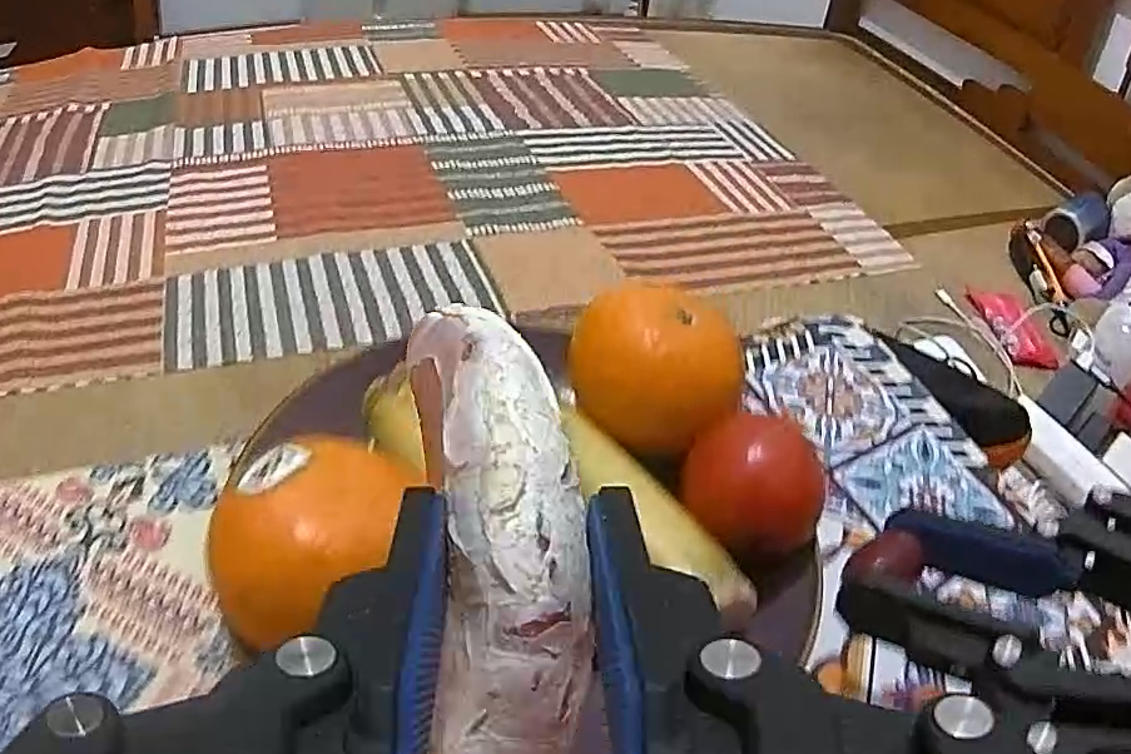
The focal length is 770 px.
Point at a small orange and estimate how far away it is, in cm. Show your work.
Position in the image: (656, 365)
Edges: (595, 422), (712, 305)
Size in pixels = sqrt((712 - 595)**2 + (422 - 305)**2) = 165 px
Actual size ~ 5.8 cm
Distance = focal length * actual size / size in pixels = 770 * 5.8 / 165 = 27.1 cm
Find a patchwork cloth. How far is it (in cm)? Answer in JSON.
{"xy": [239, 196], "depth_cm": 75.7}
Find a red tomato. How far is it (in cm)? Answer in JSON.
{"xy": [754, 484], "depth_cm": 22.1}
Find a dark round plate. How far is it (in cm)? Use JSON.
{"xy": [322, 405], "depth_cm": 27.5}
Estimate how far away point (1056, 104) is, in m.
1.115
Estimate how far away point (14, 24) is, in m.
2.052
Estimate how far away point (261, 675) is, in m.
0.074
